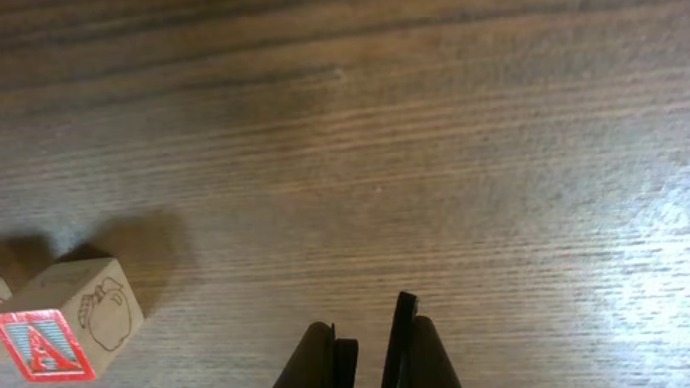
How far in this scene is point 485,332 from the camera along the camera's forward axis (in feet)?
0.523

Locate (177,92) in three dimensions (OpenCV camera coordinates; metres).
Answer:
(-0.052, -0.032, 0.141)

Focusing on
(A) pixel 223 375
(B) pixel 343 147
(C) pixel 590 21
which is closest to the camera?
(C) pixel 590 21

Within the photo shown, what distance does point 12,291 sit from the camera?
0.611 feet

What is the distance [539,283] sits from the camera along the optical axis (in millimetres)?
148

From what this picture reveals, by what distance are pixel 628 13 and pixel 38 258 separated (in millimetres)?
213

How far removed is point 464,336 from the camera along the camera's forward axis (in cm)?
16.1

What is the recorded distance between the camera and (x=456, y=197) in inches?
5.54

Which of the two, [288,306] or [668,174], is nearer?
[668,174]

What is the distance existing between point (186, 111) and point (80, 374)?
0.096 metres

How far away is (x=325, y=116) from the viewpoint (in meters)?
0.138

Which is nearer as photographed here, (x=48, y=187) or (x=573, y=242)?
(x=573, y=242)

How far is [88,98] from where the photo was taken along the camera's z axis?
5.80 inches

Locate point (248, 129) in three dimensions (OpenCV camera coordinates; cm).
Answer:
(-3.0, -2.0, 14.3)

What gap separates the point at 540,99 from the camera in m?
0.126

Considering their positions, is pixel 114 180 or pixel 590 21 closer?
pixel 590 21

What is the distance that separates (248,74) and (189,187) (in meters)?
0.045

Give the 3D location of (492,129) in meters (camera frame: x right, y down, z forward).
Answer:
(0.042, -0.018, 0.131)

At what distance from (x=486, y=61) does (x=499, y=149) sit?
25 mm

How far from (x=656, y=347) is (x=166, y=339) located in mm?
176

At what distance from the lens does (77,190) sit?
0.161 metres

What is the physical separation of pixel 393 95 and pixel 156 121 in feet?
0.249

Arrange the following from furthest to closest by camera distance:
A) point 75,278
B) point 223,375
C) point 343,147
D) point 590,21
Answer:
1. point 223,375
2. point 75,278
3. point 343,147
4. point 590,21
